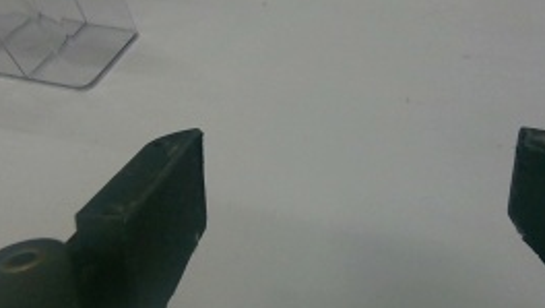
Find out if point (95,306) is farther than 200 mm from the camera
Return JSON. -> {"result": false}
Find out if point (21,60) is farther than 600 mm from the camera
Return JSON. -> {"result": false}
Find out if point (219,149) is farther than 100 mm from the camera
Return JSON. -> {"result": true}
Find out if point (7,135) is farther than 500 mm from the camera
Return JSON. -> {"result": false}
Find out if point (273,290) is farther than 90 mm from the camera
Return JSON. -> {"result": true}
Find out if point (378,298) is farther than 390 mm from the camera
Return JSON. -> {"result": false}
